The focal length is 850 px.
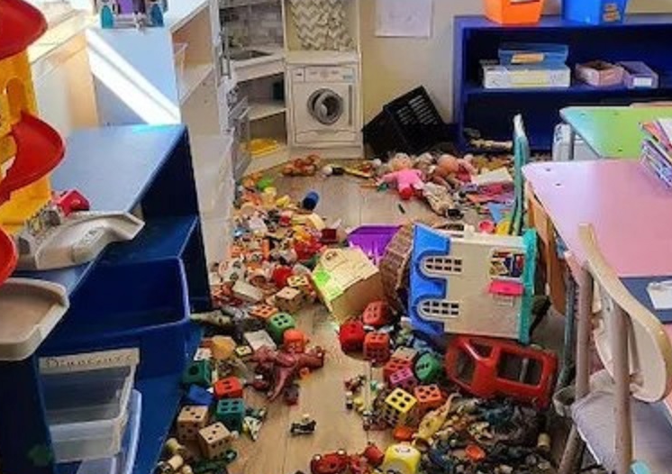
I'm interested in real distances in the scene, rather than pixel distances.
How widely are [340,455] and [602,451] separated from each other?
80cm

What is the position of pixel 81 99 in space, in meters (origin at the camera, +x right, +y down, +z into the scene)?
(-0.84, -0.46, 2.93)

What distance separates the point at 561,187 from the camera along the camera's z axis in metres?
2.36

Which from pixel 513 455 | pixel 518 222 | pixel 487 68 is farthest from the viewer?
pixel 487 68

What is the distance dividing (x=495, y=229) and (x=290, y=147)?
1667 mm

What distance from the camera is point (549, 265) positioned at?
2.38 metres

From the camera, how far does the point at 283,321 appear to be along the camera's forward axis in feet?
9.56

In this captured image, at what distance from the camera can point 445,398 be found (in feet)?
8.15

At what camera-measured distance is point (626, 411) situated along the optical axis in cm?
153

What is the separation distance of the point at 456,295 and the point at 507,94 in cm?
231

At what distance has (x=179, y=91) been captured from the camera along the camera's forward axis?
9.32 ft

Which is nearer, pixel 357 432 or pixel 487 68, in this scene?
pixel 357 432

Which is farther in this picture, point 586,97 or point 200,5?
point 586,97

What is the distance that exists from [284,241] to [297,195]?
0.64 m

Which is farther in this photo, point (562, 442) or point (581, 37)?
point (581, 37)

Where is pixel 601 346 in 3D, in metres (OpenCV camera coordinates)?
(0.55, 0.23, 1.74)

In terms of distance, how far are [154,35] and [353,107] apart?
6.21 ft

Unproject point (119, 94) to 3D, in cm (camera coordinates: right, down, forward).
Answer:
(-69, -46, 282)

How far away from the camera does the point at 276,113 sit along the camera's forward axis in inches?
181

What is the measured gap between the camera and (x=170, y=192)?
2665mm

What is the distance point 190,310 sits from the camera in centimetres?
278

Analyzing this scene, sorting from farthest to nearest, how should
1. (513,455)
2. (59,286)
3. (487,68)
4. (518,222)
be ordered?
1. (487,68)
2. (518,222)
3. (513,455)
4. (59,286)

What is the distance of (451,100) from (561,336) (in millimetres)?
2277
